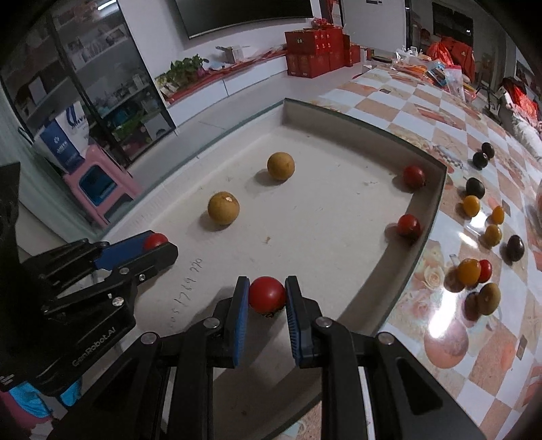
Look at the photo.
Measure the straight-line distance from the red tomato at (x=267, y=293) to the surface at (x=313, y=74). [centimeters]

232.7 centimeters.

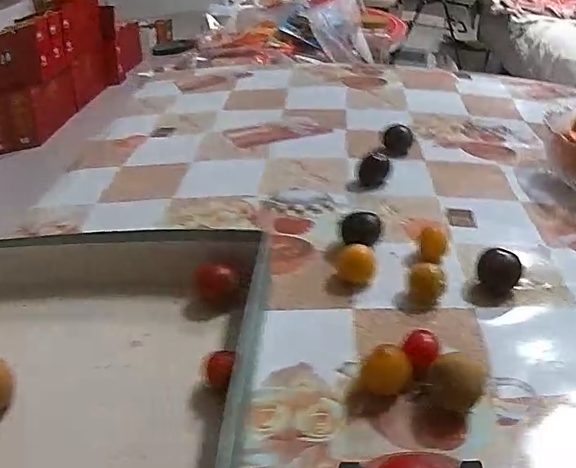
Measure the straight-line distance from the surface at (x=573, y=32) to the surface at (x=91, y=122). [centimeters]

209.5 centimeters.

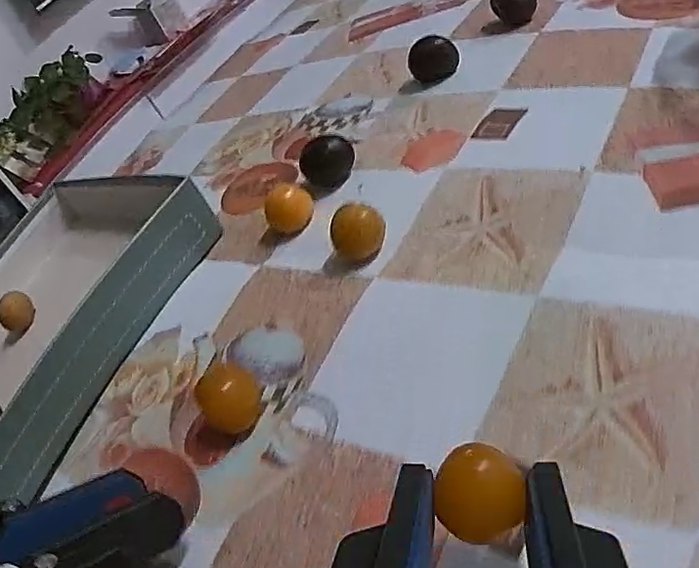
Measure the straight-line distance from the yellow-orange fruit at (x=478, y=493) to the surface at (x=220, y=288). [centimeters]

18.5 centimeters.

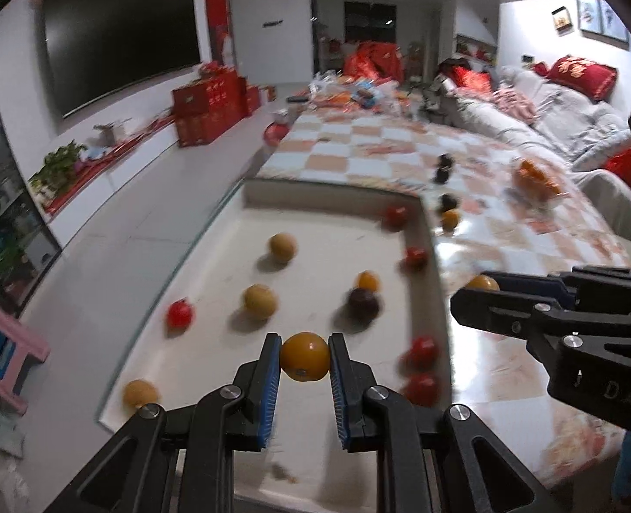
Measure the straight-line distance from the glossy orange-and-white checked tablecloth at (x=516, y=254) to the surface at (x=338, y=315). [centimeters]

24.3 centimeters.

